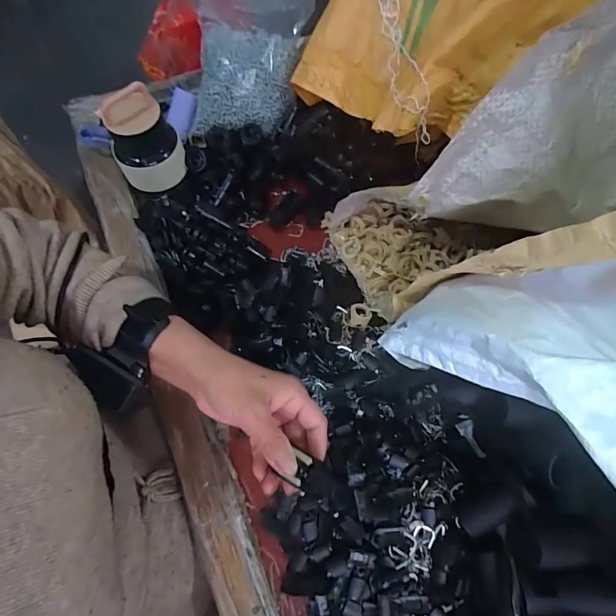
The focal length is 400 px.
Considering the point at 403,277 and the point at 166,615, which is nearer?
the point at 166,615

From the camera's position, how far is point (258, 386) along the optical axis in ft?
0.961

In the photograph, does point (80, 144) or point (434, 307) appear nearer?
point (434, 307)

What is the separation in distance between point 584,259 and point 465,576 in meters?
0.279

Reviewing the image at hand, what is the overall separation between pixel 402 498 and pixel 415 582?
0.070m

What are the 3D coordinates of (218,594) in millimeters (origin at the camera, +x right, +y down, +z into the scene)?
(-76, 243, 337)

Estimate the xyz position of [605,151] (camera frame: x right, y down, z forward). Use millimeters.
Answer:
(240, -127, 320)

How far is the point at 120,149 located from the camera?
457 millimetres

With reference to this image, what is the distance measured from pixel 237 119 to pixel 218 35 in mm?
96

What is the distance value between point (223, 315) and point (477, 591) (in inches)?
13.87

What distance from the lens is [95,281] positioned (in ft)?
1.030

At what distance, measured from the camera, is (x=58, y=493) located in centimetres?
21.7

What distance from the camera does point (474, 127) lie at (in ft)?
1.016

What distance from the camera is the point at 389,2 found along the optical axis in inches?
16.71

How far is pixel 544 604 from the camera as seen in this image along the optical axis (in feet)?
0.957

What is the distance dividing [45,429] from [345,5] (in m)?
0.494

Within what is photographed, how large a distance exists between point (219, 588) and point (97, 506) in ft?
0.541

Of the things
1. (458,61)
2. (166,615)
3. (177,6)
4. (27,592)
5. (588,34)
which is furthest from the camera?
(177,6)

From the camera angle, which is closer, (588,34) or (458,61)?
(588,34)

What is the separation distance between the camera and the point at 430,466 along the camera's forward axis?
1.214 ft

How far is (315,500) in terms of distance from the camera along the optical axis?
37.6 cm

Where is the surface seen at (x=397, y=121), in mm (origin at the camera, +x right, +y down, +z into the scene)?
(94, -197, 417)

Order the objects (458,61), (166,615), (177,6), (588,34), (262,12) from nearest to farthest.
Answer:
1. (588,34)
2. (166,615)
3. (458,61)
4. (262,12)
5. (177,6)
